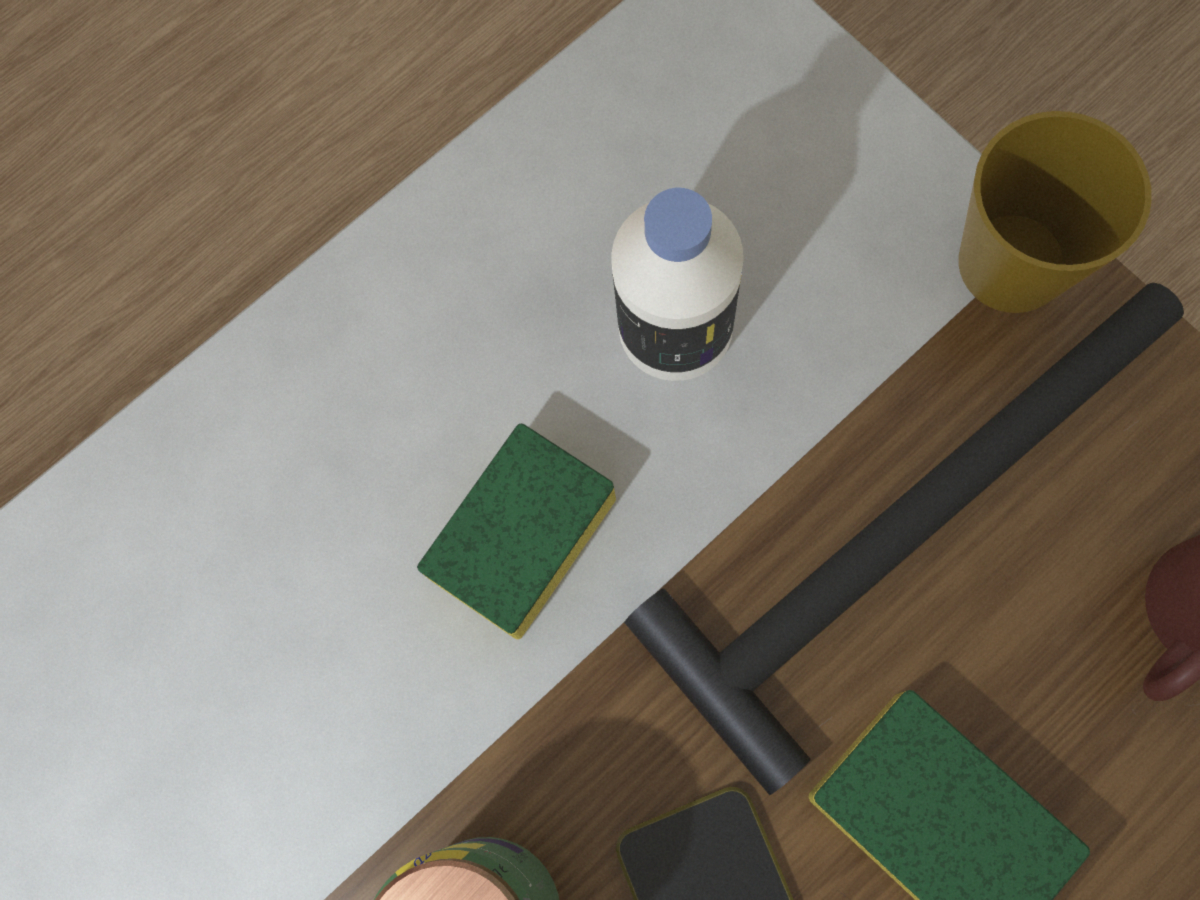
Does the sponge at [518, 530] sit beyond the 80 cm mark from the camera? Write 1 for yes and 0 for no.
0
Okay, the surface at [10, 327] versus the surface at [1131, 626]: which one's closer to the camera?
surface at [1131, 626]
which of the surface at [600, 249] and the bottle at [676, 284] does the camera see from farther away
surface at [600, 249]
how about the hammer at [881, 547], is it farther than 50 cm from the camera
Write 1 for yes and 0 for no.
1
